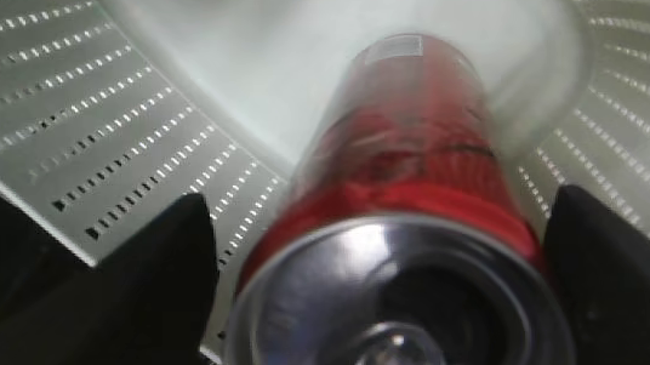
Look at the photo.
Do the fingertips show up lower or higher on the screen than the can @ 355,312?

higher

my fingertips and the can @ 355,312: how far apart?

roughly 1.3 inches

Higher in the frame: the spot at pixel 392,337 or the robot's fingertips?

the robot's fingertips

